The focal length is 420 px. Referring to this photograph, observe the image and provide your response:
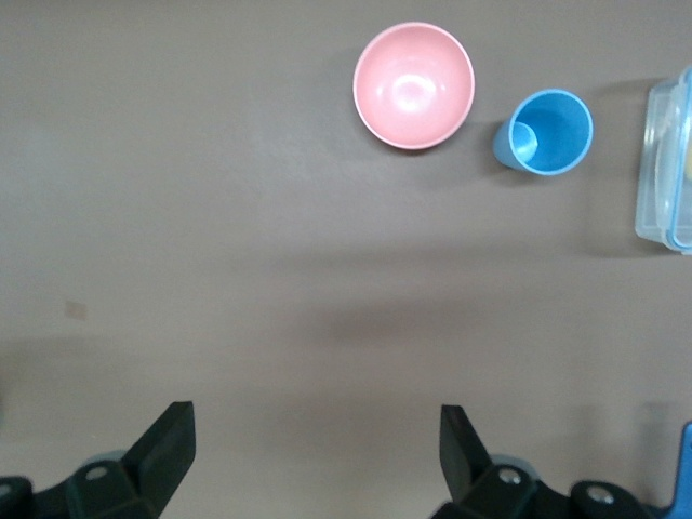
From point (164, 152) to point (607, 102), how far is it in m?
0.563

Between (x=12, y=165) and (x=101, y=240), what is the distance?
0.152 meters

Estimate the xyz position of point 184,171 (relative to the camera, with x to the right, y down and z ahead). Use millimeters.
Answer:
(-216, -118, 548)

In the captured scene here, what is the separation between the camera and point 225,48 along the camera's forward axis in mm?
521

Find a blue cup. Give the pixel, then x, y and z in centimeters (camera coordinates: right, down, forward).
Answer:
(546, 132), at (23.4, -15.2, 49.2)

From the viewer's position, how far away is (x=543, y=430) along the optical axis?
0.581 metres

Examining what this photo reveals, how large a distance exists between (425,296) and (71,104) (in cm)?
52.9

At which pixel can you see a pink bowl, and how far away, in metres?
(414, 83), 0.506 metres

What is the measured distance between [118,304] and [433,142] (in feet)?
1.556

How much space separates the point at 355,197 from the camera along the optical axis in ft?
1.781

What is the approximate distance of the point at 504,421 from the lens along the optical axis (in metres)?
0.581

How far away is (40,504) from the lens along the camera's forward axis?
10.1cm

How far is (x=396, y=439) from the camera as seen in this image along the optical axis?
594mm

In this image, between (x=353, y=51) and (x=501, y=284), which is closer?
(x=353, y=51)

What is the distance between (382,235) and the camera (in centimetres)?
54.9

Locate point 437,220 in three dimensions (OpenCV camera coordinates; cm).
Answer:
(11.5, -5.3, 54.2)

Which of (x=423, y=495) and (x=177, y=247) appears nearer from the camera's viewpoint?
(x=177, y=247)

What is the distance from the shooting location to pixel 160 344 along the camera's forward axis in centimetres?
58.8
